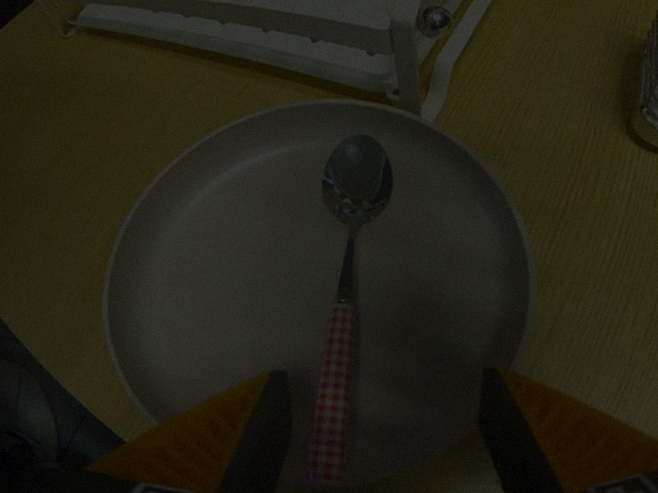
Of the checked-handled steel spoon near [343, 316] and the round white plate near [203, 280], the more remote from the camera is the round white plate.
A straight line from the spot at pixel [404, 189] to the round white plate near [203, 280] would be 11.2 cm long.
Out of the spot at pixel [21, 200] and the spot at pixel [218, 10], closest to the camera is the spot at pixel [218, 10].
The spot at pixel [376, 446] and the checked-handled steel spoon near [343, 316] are 6.4 cm apart.
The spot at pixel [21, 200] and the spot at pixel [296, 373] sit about 26.5 cm from each other.
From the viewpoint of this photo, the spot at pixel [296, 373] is 20.0 cm away.
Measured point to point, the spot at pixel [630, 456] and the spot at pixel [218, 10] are 29.2 cm apart.
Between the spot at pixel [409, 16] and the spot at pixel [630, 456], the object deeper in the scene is the spot at pixel [409, 16].
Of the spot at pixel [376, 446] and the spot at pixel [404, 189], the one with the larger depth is the spot at pixel [404, 189].
